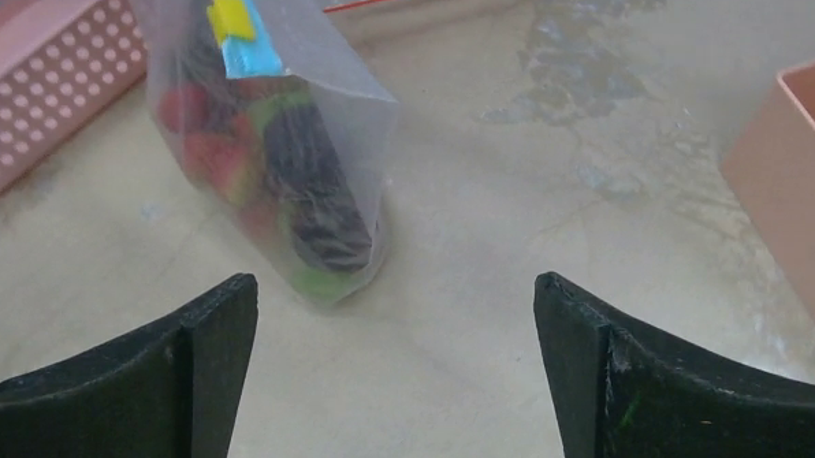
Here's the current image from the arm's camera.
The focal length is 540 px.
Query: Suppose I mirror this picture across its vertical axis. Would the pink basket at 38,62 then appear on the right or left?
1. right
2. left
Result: 1
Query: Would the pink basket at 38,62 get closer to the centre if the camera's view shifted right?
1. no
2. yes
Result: 1
